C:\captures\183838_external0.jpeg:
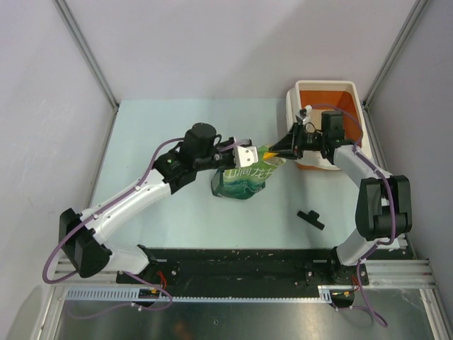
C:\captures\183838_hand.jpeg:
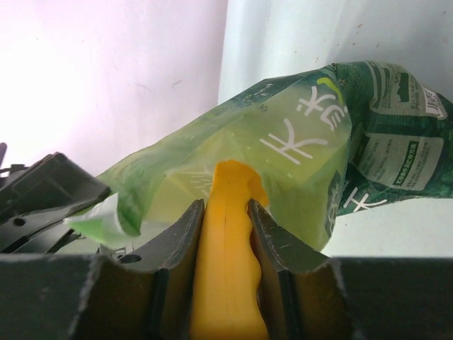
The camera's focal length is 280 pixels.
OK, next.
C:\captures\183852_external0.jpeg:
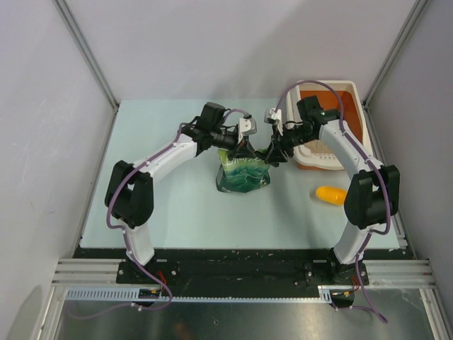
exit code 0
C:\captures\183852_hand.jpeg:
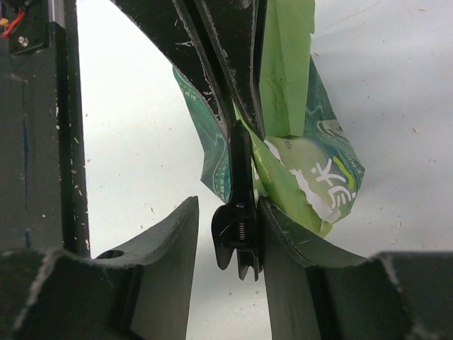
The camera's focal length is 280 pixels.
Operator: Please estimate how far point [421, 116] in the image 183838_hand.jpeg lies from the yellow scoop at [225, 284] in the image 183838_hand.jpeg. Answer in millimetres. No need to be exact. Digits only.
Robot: 188
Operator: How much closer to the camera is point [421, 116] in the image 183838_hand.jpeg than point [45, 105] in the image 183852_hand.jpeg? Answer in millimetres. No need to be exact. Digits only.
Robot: 234
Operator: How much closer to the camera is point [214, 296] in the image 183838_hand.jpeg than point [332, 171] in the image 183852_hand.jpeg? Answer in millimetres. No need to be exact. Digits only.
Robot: 115
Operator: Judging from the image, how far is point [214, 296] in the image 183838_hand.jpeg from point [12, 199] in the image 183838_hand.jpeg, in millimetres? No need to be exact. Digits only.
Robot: 241
